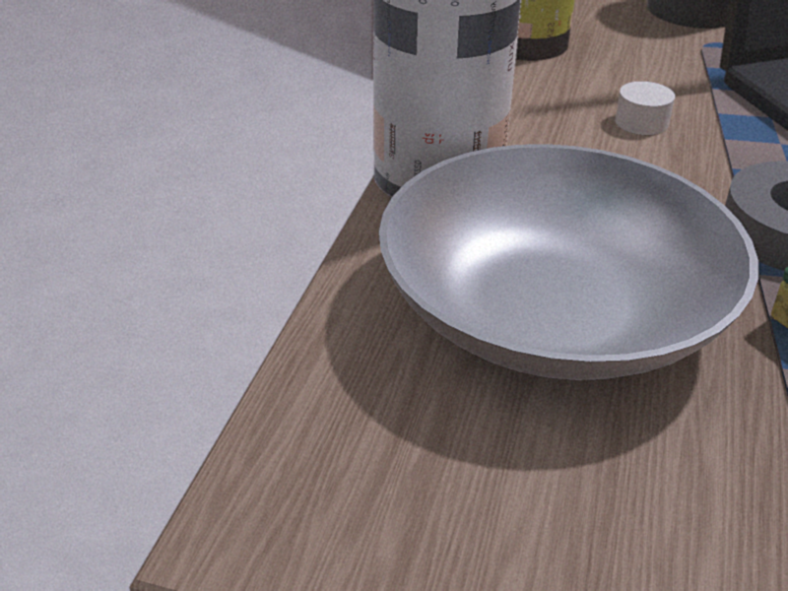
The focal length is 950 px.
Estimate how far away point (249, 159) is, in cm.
177.1
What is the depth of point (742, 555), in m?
0.305
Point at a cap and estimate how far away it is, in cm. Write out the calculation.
Position in the image: (644, 107)
Opposite edges: (618, 103), (671, 113)
Size in the image = sqrt((671 - 618)^2 + (113 - 103)^2) = 54 px
Actual size: about 2.9 cm
Distance from the camera = focal length * actual size / size in the image = 950 * 2.9 / 54 = 51.0 cm
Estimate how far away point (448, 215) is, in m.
0.425
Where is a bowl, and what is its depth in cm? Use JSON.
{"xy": [567, 260], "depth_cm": 42.3}
